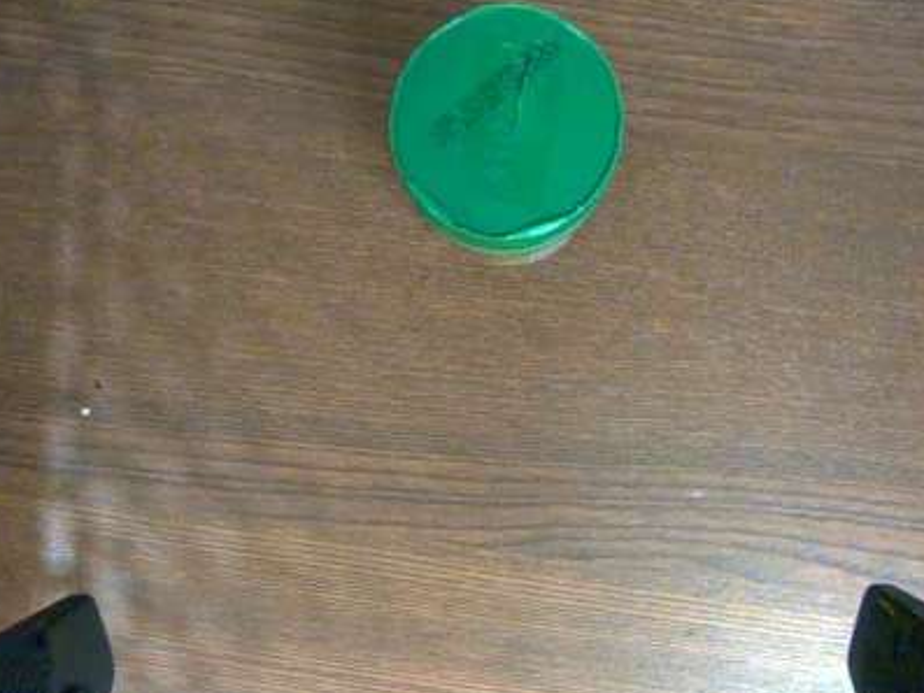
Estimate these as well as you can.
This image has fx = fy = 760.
<question>gripper aperture needed for the green-lidded jar?</question>
<answer>6.5 cm</answer>
